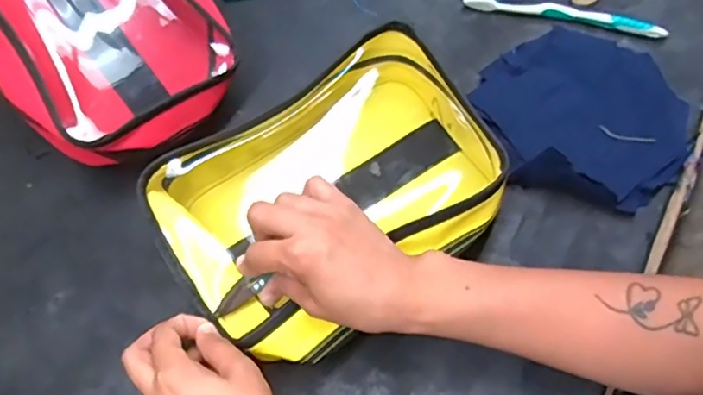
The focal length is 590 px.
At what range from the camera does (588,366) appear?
0.352 metres

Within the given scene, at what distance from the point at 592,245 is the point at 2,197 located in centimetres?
50.3

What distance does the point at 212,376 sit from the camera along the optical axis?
0.358m

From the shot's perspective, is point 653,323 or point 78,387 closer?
point 653,323

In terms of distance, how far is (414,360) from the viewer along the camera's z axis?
43.5cm

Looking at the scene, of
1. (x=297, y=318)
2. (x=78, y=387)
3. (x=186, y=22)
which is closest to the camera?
(x=297, y=318)

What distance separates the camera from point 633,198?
46.3cm

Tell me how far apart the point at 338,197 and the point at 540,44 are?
27.1 centimetres

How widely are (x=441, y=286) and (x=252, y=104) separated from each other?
28.3cm

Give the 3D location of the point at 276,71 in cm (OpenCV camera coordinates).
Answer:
(-7.1, -12.1, 56.3)

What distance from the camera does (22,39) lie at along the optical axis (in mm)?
451

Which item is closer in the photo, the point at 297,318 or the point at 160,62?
the point at 297,318

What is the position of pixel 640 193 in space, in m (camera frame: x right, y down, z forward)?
(0.228, -0.003, 0.464)

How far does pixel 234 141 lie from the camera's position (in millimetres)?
454

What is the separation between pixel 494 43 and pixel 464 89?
0.055m

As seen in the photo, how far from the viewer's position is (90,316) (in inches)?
18.76

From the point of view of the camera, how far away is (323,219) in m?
0.366

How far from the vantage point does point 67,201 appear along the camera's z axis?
20.18 inches

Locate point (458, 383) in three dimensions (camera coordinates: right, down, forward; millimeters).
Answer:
(77, 135, 426)

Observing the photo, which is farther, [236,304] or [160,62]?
[160,62]

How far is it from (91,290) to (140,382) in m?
0.145

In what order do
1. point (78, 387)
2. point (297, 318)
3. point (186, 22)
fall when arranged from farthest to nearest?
point (186, 22) > point (78, 387) > point (297, 318)

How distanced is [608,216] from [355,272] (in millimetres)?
235
